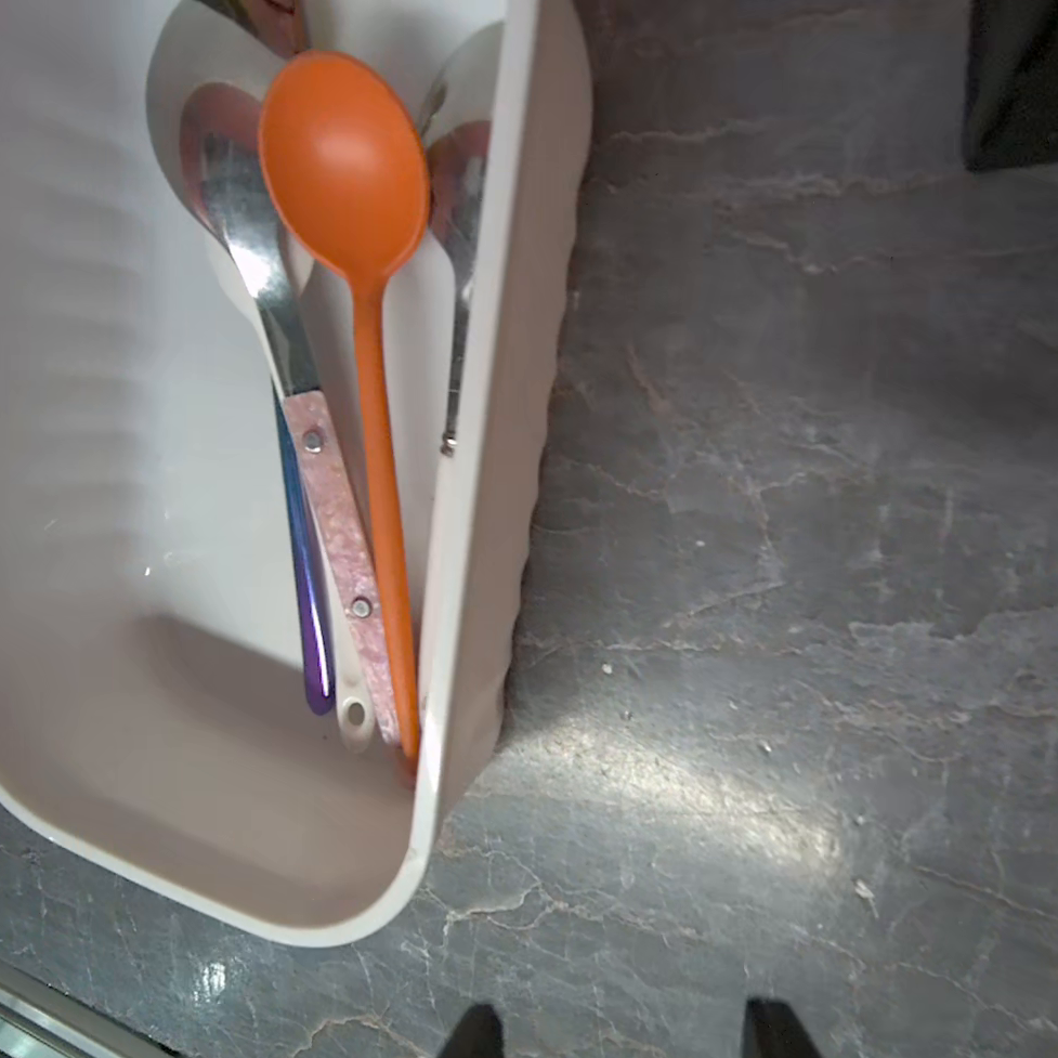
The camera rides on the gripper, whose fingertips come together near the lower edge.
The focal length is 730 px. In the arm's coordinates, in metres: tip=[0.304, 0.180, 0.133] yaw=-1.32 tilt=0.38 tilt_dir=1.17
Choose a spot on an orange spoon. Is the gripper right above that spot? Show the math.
Orange spoon: pixel (348, 181)
Going straight down, the gripper lands at: (756, 724)
Gap right in the image ≈ -0.103 m
Gap up in the image ≈ 0.131 m
Image right, in the arm's axes = (cos(yaw), sin(yaw)) = (cos(-1.32), sin(-1.32)) = (0.248, -0.969)
Image up, in the arm's axes = (-sin(yaw), cos(yaw)) = (0.969, 0.248)
Move = gap right * image right + gap up * image up = -0.103 * (0.248, -0.969) + 0.131 * (0.969, 0.248) = (0.101, 0.132) m
New position = tip + move = (0.304, 0.180) + (0.101, 0.132) = (0.405, 0.312) m
Distance to move = sqrt(0.101^2 + 0.132^2) = 0.166 m
Lined up (within 0.02 m)? 0.166 >= 0.02, so no
